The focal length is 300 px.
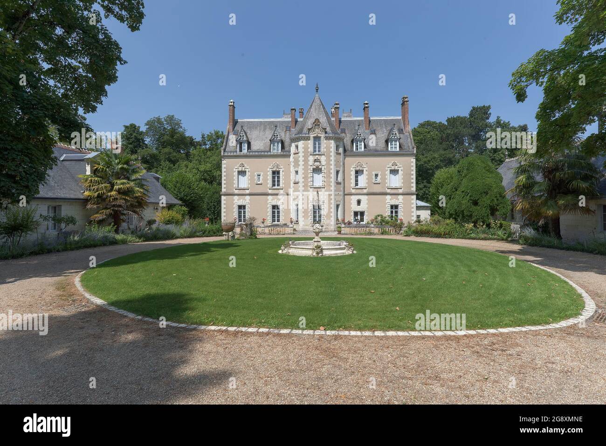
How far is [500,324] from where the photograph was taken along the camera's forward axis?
5.44m

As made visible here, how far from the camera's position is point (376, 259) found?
1213 cm

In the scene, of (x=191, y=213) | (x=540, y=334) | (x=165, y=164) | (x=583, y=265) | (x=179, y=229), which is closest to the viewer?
(x=540, y=334)

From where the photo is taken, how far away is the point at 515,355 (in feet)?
14.0

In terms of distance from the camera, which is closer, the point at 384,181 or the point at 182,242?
the point at 182,242

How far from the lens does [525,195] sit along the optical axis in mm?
17562

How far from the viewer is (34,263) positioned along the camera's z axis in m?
12.0

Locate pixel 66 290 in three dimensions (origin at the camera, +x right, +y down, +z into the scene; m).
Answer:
(-6.20, 1.78, 7.95)

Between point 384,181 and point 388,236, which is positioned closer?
point 388,236

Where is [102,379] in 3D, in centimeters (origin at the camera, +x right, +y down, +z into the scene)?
(-241, 189, 364)

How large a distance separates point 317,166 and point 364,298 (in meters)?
25.7

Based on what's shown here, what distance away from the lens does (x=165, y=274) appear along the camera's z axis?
9.40 meters

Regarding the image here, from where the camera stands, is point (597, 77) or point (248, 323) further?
point (597, 77)

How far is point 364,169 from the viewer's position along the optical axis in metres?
33.7

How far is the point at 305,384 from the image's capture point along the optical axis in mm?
3500

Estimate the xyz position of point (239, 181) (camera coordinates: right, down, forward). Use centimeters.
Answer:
(-734, -484, 3491)

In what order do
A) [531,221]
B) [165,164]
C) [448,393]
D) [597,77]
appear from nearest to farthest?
[448,393], [597,77], [531,221], [165,164]

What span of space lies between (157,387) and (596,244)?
60.6ft

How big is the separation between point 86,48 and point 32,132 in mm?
4969

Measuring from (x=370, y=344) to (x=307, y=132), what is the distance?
2906cm

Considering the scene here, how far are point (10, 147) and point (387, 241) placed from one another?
18171 millimetres

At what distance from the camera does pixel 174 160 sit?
167 ft

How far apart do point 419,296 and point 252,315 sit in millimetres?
3900
